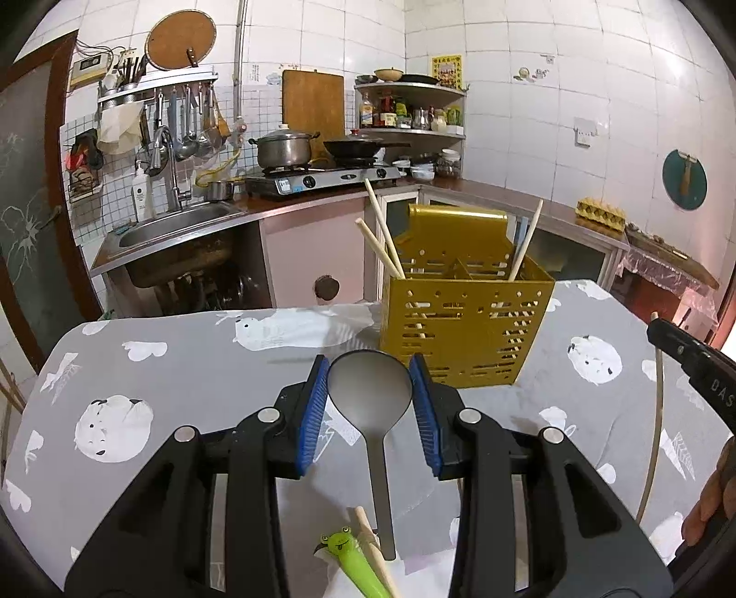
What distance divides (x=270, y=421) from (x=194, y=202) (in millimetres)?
1395

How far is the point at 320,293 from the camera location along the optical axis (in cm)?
132.1

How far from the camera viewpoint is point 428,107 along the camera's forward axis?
1.618 m

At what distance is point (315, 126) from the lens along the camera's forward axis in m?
1.445

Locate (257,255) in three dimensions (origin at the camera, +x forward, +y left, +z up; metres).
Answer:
(1.006, 0.413, 0.144)

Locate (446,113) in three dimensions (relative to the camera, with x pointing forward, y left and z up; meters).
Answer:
(1.612, -0.538, 1.230)

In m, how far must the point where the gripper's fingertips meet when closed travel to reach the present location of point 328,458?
0.130

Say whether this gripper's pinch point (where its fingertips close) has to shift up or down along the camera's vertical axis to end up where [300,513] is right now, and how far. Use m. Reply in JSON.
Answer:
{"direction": "down", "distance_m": 0.129}

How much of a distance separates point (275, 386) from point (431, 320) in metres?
0.168

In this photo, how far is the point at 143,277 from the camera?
746mm

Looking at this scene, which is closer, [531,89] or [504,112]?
[531,89]

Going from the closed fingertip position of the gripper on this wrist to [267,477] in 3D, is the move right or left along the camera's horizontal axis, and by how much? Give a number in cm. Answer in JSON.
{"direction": "left", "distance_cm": 2.2}

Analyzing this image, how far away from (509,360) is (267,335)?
0.276m

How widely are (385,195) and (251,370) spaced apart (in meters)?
1.182

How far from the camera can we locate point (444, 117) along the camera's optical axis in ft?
5.159

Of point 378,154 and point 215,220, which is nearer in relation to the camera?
point 215,220

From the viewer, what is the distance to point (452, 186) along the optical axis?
1.427 metres

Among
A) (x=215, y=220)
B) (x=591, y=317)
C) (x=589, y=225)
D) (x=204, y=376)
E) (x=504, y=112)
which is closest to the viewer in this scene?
(x=204, y=376)

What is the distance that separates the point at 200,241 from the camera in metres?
0.851

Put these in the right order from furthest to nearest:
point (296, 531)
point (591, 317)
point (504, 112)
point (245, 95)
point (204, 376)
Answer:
point (504, 112), point (245, 95), point (591, 317), point (204, 376), point (296, 531)

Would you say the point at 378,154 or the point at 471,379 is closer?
the point at 471,379

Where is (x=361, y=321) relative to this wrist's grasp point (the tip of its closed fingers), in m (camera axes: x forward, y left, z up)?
(0.228, 0.008, 0.000)

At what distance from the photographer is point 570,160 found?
1226mm

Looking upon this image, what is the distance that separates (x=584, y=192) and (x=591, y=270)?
2.113 ft

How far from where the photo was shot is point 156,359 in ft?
0.912

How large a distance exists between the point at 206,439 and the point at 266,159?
4.044ft

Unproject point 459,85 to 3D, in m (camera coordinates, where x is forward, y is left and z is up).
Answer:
(1.508, -0.631, 1.435)
